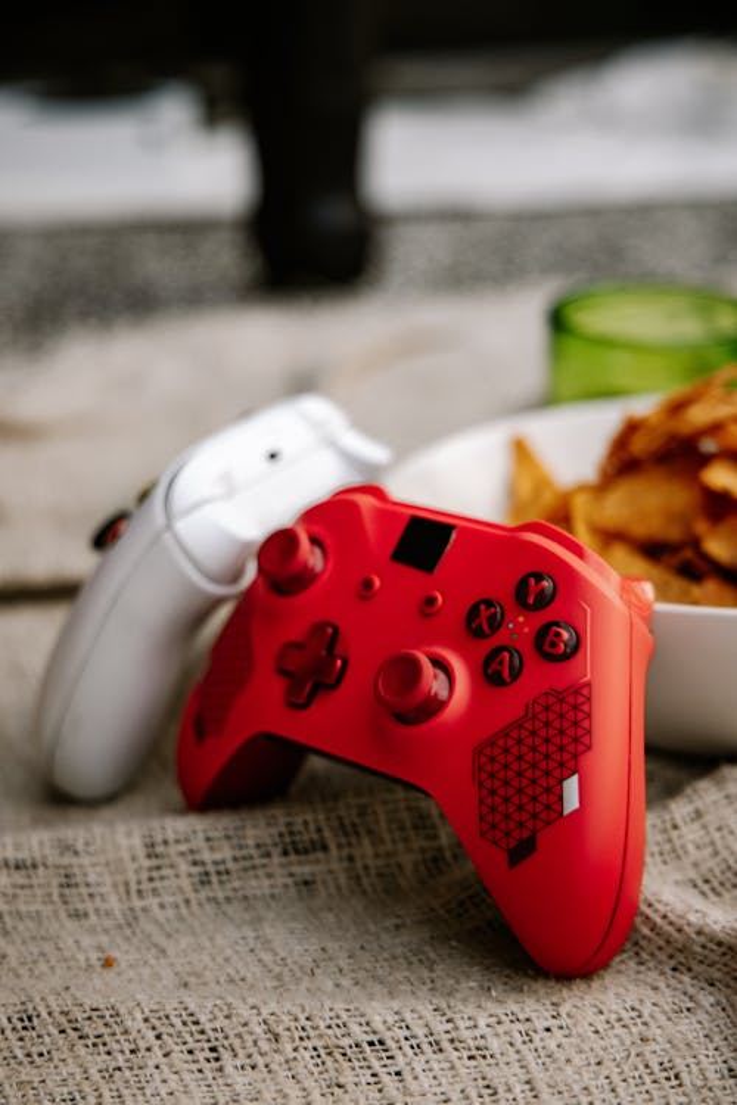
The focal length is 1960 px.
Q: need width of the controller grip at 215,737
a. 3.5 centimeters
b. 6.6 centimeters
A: a
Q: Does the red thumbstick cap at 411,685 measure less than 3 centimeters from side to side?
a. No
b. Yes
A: b
